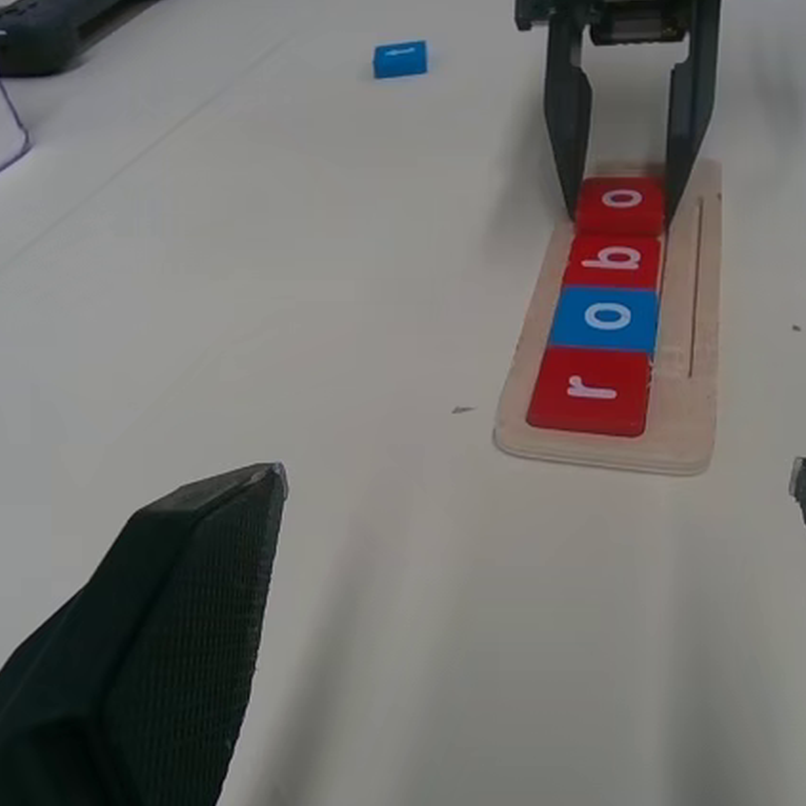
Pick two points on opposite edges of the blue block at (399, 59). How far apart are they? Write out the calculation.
True span: about 3.5 cm
Edges: (372, 63), (427, 56)
Span in pixels = sqrt((427 - 372)^2 + (63 - 56)^2) = 55 px
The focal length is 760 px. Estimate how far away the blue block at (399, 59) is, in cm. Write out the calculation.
Distance from the camera = focal length * true span / span in pixels = 760 * 3.5 / 55 = 48.4 cm
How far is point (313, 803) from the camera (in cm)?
17.1
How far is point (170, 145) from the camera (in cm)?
44.8
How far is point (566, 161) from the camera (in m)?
0.316
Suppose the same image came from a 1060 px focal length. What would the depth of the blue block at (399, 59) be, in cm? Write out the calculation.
Distance from the camera = focal length * true span / span in pixels = 1060 * 3.5 / 55 = 67.5 cm
